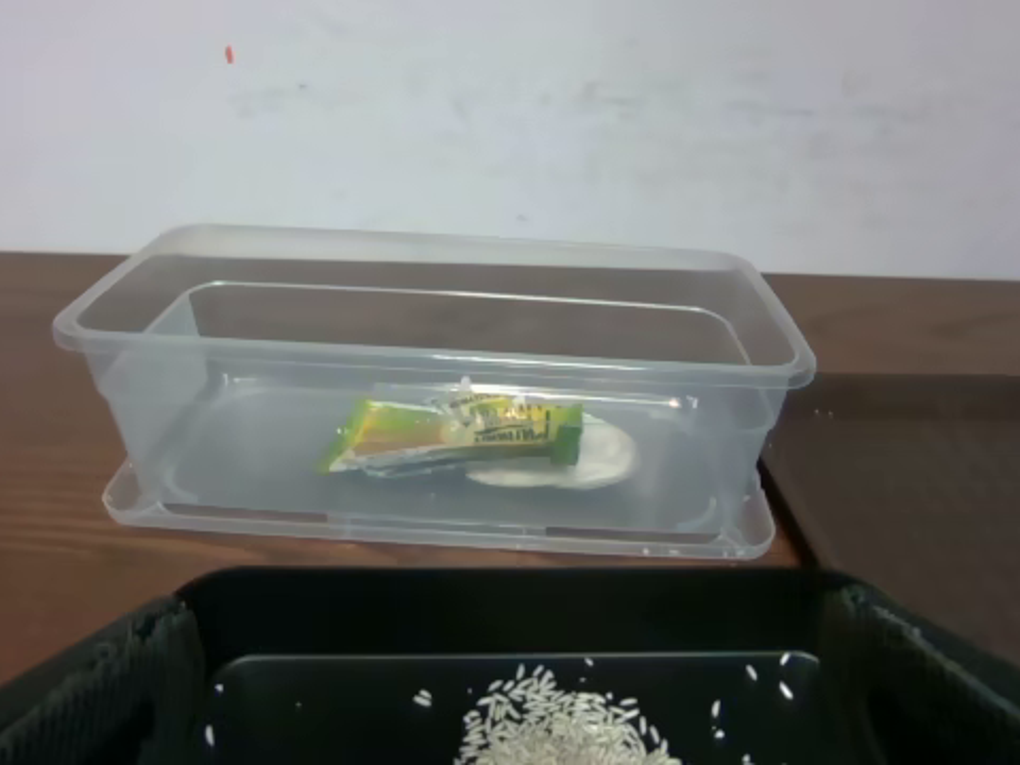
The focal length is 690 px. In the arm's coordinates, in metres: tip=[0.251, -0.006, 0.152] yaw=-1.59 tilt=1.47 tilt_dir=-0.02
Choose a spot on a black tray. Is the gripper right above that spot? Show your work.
Black tray: pixel (266, 668)
Spot straight below the gripper: below the picture
Error right in the picture ≈ -0.081 m
Error up in the picture ≈ 0.104 m
Picture right, in the arm's axes = (cos(yaw), sin(yaw)) = (cos(-1.59), sin(-1.59)) = (-0.019, -1.000)
Picture up, in the arm's axes = (-sin(yaw), cos(yaw)) = (1.000, -0.019)
Move = error right × picture right + error up × picture up = -0.081 × (-0.019, -1.000) + 0.104 × (1.000, -0.019) = (0.106, 0.079) m
Target = tip + move = (0.251, -0.006) + (0.106, 0.079) = (0.357, 0.073) m
Length of the move = √(0.106² + 0.079²) = 0.132 m
Lined up (within 0.02 m)? 0.132 ≥ 0.02, so no
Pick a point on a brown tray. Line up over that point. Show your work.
Brown tray: pixel (978, 489)
Spot straight below the gripper: below the picture
Error right in the picture ≈ 0.269 m
Error up in the picture ≈ 0.224 m
Picture right, in the arm's axes = (cos(yaw), sin(yaw)) = (cos(-1.59), sin(-1.59)) = (-0.019, -1.000)
Picture up, in the arm's axes = (-sin(yaw), cos(yaw)) = (1.000, -0.019)
Move = error right × picture right + error up × picture up = 0.269 × (-0.019, -1.000) + 0.224 × (1.000, -0.019) = (0.219, -0.273) m
Target = tip + move = (0.251, -0.006) + (0.219, -0.273) = (0.470, -0.279) m
Length of the move = √(0.219² + (-0.273)²) = 0.350 m
Lined up already (within 0.02 m)? 0.350 ≥ 0.02, so no
